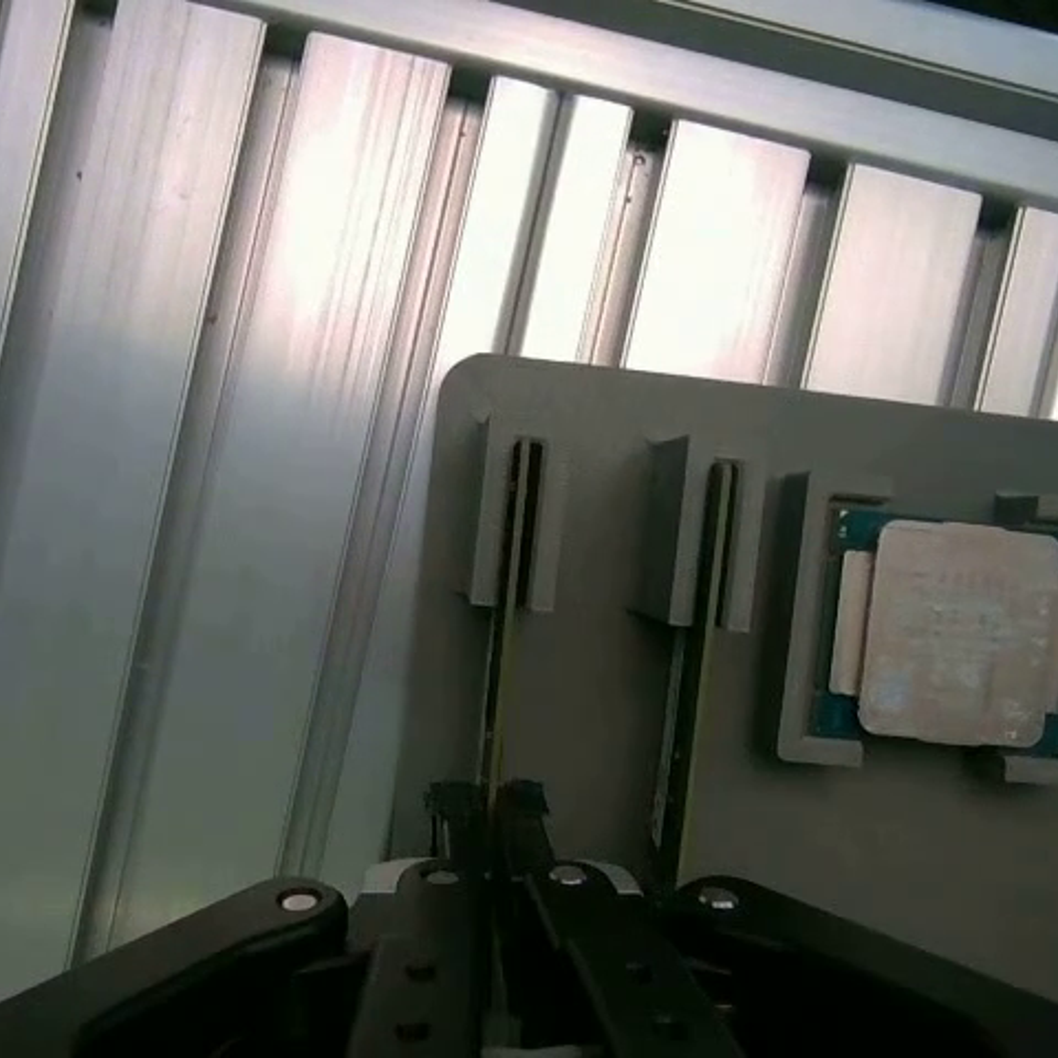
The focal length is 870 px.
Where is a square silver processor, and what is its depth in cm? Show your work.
Position in the image: (953, 633)
Endpoints: (956, 743), (980, 524)
Span in pixels = √((980 − 956)² + (743 − 524)²) = 220 px
Physical span ≈ 4.3 cm
Distance from the camera = focal length × physical span ÷ span in pixels = 870 × 4.3 ÷ 220 = 17.0 cm
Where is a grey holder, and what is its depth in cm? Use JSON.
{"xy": [596, 728], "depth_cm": 18.0}
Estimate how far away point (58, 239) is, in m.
0.18
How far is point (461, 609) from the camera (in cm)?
17.9
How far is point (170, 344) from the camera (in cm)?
18.3
